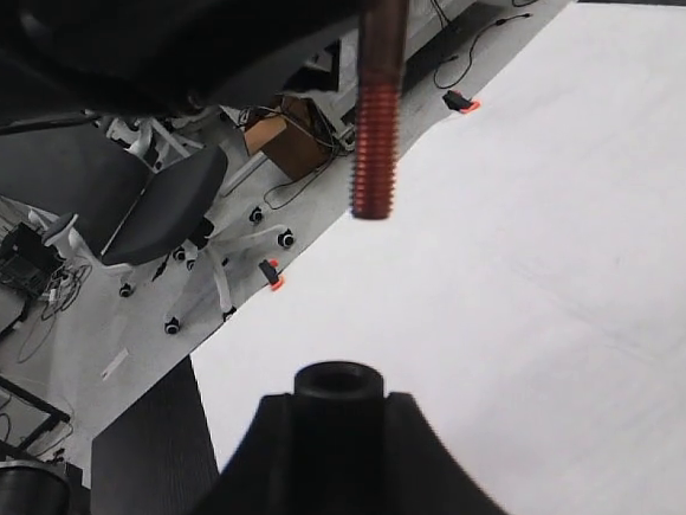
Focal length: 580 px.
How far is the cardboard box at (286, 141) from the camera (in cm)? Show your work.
Real size ≈ 30.7 cm
Edge pixels: (271, 113), (305, 174)
Apparent size = √((305 - 271)² + (174 - 113)²) = 70 px
Depth = focal length · real size / apparent size = 580 · 30.7 / 70 = 254.4 cm
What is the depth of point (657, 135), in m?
0.46
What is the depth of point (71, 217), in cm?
209.7
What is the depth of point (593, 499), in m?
0.32
